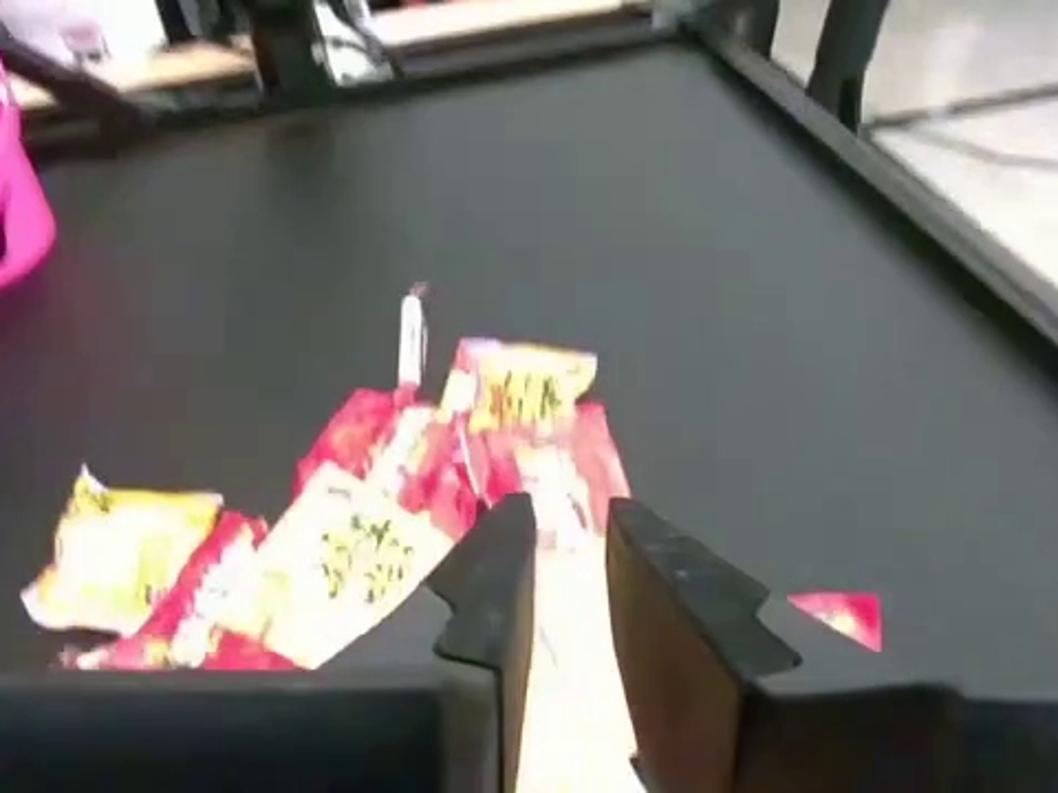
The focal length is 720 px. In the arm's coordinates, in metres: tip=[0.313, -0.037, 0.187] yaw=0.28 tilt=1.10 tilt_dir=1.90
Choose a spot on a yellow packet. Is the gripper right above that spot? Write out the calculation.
Yellow packet: pixel (131, 531)
Going straight down, the gripper lands: below the image
Gap right in the image ~ -0.201 m
Gap up in the image ~ 0.114 m
Image right, in the arm's axes = (cos(yaw), sin(yaw)) = (cos(0.28), sin(0.28)) = (0.961, 0.276)
Image up, in the arm's axes = (-sin(yaw), cos(yaw)) = (-0.276, 0.961)
Move = gap right * image right + gap up * image up = -0.201 * (0.961, 0.276) + 0.114 * (-0.276, 0.961) = (-0.225, 0.054) m
New position = tip + move = (0.313, -0.037) + (-0.225, 0.054) = (0.088, 0.017) m
Length of the move = sqrt((-0.225)**2 + 0.054**2) = 0.231 m
Lined up (within 0.02 m)? 0.231 >= 0.02, so no
